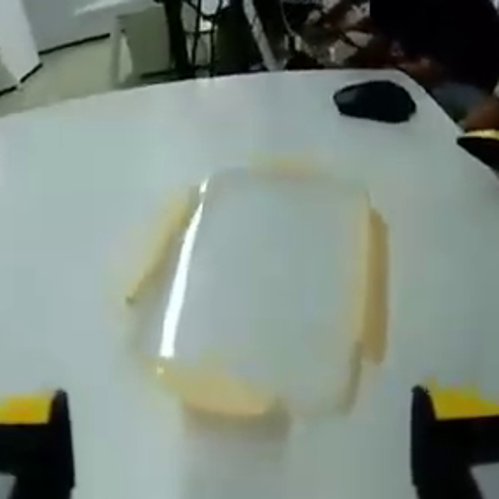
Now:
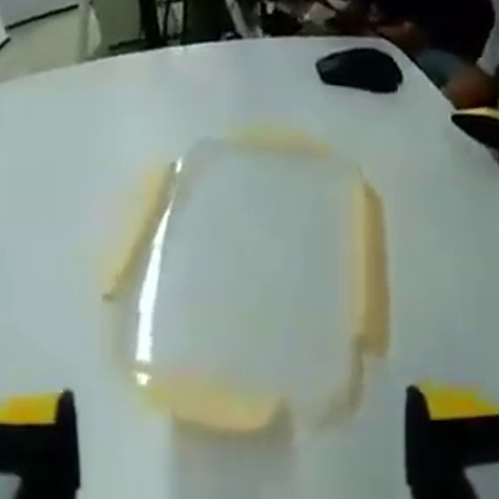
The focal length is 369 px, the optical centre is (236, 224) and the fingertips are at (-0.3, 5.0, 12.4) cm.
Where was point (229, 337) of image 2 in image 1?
[240, 337]
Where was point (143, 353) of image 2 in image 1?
[167, 347]
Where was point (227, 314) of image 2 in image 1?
[240, 318]
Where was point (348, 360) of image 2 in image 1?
[345, 364]
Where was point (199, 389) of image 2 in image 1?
[208, 379]
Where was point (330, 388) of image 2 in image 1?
[327, 388]
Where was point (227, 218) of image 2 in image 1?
[244, 237]
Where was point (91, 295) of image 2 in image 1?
[113, 300]
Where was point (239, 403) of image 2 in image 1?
[244, 394]
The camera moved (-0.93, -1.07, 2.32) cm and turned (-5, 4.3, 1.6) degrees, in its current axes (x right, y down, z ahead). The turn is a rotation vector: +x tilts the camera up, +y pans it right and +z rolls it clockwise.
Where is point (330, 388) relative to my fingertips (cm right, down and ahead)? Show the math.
In image 1: (327, 388)
Lens distortion: significant, but it mostly cancels in the depth
Corrected for the turn = (327, 388) rotated by (5, -4.3, -1.6) degrees = (299, 347)
Parallax in y = 347 - 388 = -41 px
Pixels from centre = 347 - 224 = 123 px
Depth = (focal length * move down - pixels from centre * move ahead) / parallax = (369 * (-1.07) - 123 * 2.32) / (-41) = (-394.83 - 285.36) / (-41) = -680.19 / (-41) = 16.6 cm
Right of the camera ≈ 4.7 cm
Down from the camera ≈ 8.1 cm
From the fingertips = (right, down, depth) - fingertips = (4.7, 8.1, 16.6) - (-0.3, 5.0, 12.4) = (5.0, 3.1, 4.2) cm
Would the fingertips close on that exact spot? no
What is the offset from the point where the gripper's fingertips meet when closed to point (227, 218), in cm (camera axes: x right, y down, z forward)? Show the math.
In image 1: (244, 237)
Lens distortion: too large to triangulate
Depth ≈ 25.0 cm
Right of the camera = (x - centre x) * depth / focal length = (227 - 236) * 25.0 / 369 = -0.6 cm
Down from the camera = (y - centre y) * depth / focal length = (218 - 224) * 25.0 / 369 = -0.4 cm
From the fingertips = (right, down, depth) - fingertips = (-0.6, -0.4, 25.0) - (-0.3, 5.0, 12.4) = (-0.3, -5.4, 12.6) cm
Would the fingertips close on that exact spot? no
